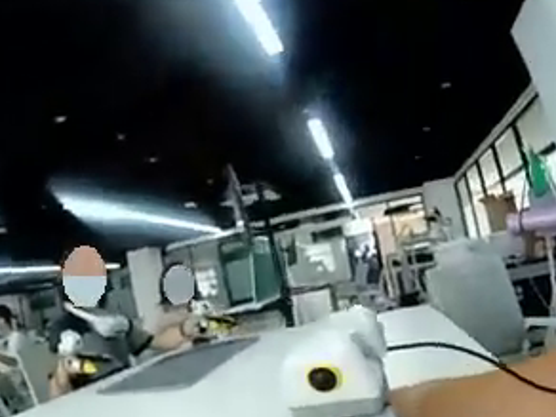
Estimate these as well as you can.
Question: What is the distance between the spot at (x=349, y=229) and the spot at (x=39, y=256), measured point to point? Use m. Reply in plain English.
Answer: Straight-line distance, the spot at (x=349, y=229) to the spot at (x=39, y=256): 4.42 m.

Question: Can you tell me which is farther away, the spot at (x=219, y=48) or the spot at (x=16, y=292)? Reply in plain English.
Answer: Measured from the camera, the farther of the spot at (x=219, y=48) and the spot at (x=16, y=292) is the spot at (x=16, y=292).

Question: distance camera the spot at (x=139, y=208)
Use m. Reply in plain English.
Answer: Relative to the camera, the spot at (x=139, y=208) sits at a depth of 5.39 m.

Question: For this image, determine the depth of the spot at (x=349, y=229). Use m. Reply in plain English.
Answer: The range from the camera to the spot at (x=349, y=229) is 5.60 m.

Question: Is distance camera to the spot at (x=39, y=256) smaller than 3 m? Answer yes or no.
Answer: no

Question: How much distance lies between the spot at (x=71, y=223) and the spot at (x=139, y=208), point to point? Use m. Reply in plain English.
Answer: A string stretched from the spot at (x=71, y=223) to the spot at (x=139, y=208) would measure 1.03 m.

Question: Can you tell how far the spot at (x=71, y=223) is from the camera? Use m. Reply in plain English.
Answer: The spot at (x=71, y=223) sits 5.19 m from the camera.

